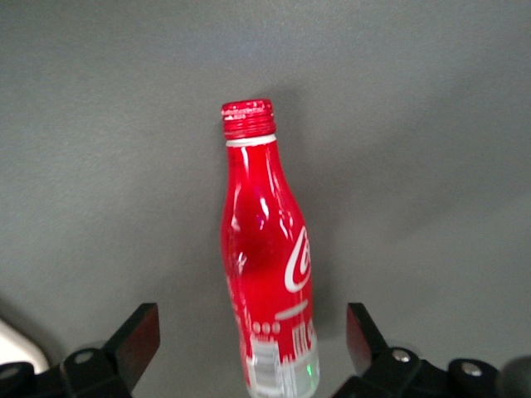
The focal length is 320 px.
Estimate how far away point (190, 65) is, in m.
0.182
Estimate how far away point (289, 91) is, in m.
0.188
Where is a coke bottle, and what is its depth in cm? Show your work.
Pixel: (264, 235)
Edges: (222, 256), (307, 244)
Span in pixels = sqrt((307 - 222)^2 + (256 - 244)^2) = 86 px
Actual span: about 4.7 cm
Depth = focal length * actual span / span in pixels = 320 * 4.7 / 86 = 17.5 cm
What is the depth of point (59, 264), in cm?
21.3
